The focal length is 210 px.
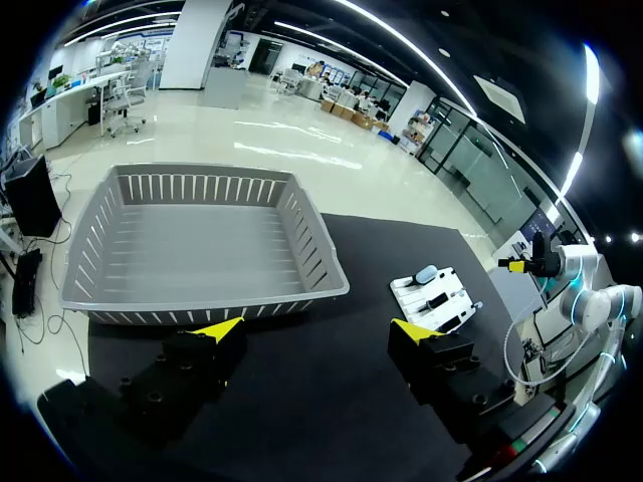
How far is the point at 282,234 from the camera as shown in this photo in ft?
1.215

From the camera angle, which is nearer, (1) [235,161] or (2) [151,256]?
(2) [151,256]

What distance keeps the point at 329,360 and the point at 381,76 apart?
6888 mm

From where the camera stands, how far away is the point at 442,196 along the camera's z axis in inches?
140.09

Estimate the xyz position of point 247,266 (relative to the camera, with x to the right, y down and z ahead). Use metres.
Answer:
(-0.113, 0.032, 0.295)

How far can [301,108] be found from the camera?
4082 mm

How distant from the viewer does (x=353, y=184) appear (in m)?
2.319

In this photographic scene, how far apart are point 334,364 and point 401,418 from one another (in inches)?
5.33

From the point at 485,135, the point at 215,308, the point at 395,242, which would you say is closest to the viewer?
the point at 215,308

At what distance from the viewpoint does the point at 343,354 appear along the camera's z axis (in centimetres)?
25.0

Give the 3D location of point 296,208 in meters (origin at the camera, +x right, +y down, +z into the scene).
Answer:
(-0.048, -0.063, 0.361)

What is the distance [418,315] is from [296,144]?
2.718 m

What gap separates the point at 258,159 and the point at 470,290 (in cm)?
216.6

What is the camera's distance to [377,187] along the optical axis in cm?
254.6

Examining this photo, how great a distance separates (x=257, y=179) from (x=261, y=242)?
0.361ft

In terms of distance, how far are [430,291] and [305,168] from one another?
6.592ft

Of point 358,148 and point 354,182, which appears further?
point 358,148

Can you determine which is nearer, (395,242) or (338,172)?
(395,242)

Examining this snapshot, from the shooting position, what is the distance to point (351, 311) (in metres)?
0.305

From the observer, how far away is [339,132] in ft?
11.924

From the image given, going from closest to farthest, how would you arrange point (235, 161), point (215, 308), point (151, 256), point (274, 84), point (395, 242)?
point (215, 308)
point (151, 256)
point (395, 242)
point (235, 161)
point (274, 84)

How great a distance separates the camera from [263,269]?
1.004 ft

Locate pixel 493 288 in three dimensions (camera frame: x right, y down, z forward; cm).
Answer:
(68.9, 18.0, 64.5)
